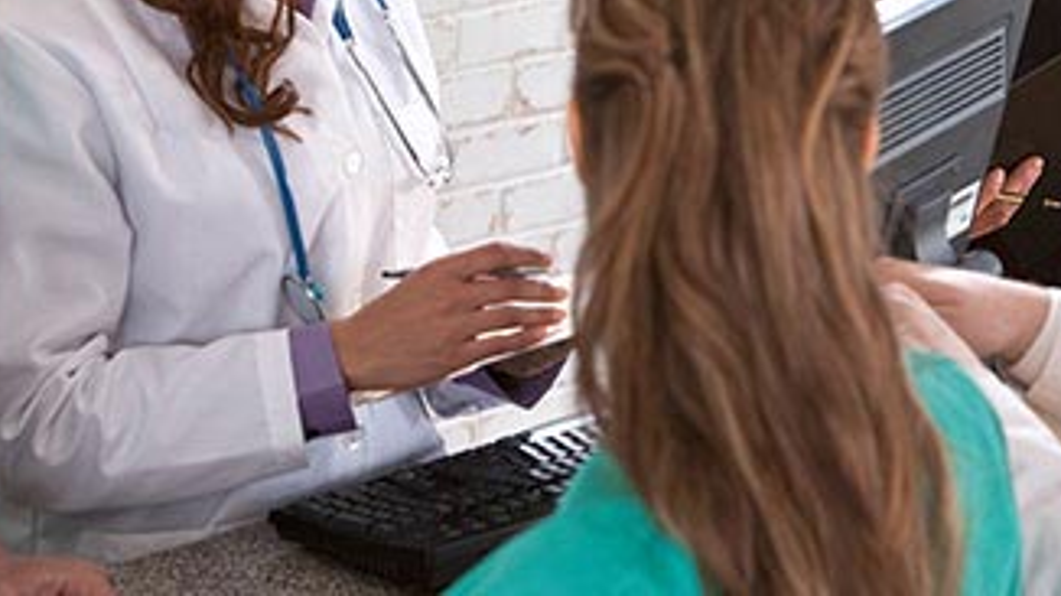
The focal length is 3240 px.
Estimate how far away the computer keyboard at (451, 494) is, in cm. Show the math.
Edge pixels: (275, 529), (594, 431)
Actual span: about 25.3 cm
Apparent span = sqrt((594 - 275)^2 + (529 - 431)^2) = 334 px
Depth = focal length * actual span / apparent span = 3240 * 25.3 / 334 = 245.4 cm
